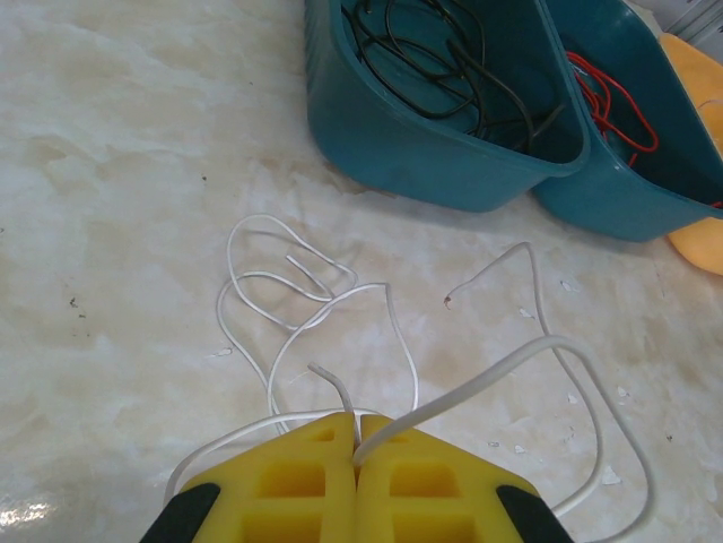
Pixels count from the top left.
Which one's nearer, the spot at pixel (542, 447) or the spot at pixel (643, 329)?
spot at pixel (542, 447)
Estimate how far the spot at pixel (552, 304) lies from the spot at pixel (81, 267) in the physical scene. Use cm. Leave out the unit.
25.8
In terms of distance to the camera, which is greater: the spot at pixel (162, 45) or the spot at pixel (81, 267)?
spot at pixel (162, 45)
